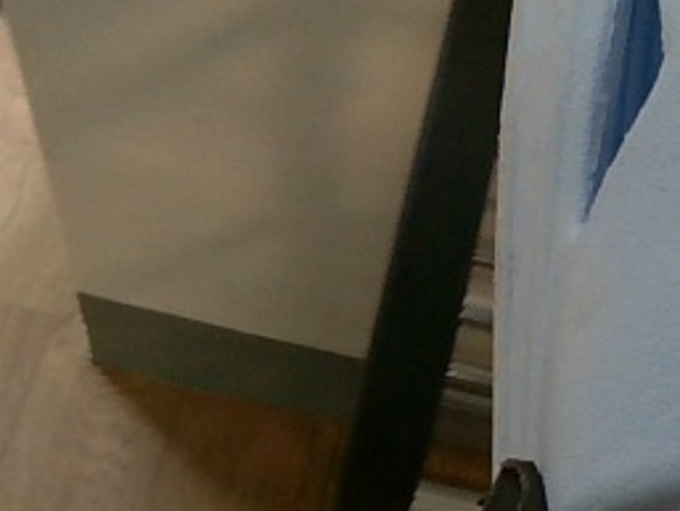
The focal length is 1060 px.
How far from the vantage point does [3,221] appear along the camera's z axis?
2.949 feet

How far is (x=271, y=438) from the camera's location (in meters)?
0.827

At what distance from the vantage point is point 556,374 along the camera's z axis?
0.084 m

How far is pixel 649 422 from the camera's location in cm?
7.5

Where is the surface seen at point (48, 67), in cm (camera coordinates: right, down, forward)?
(-14.0, -9.1, 53.4)

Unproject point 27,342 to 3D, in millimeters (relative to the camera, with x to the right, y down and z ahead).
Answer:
(-239, 68, 847)

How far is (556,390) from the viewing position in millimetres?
84

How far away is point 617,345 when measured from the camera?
0.078 meters

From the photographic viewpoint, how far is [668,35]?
0.274 feet

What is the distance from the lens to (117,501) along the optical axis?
2.589ft

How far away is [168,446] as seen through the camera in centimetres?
81.5

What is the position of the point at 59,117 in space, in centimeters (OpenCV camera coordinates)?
(-14.4, -7.1, 56.9)
